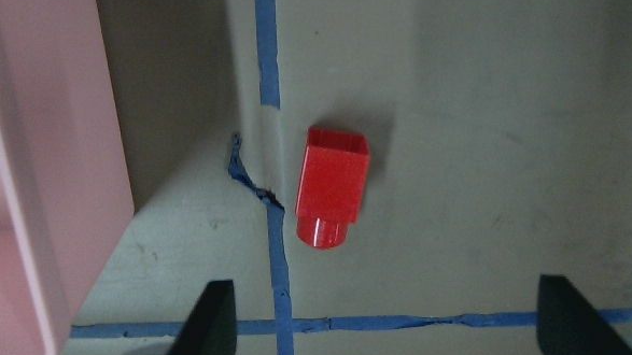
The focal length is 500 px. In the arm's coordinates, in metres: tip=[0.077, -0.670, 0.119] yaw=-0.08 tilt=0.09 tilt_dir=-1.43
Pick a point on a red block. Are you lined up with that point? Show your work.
Red block: pixel (338, 156)
Going straight down, the gripper lands at: (367, 192)
Error right in the image ≈ -0.014 m
Error up in the image ≈ 0.019 m
Image right, in the arm's axes = (cos(yaw), sin(yaw)) = (cos(-0.08), sin(-0.08)) = (0.997, -0.080)
Image up, in the arm's axes = (-sin(yaw), cos(yaw)) = (0.080, 0.997)
Move = error right × image right + error up × image up = -0.014 × (0.997, -0.080) + 0.019 × (0.080, 0.997) = (-0.012, 0.020) m
Goal = tip + move = (0.077, -0.670) + (-0.012, 0.020) = (0.065, -0.650) m
Distance to move = √((-0.012)² + 0.020²) = 0.023 m
Lined up (within 0.02 m)? 0.023 ≥ 0.02, so no
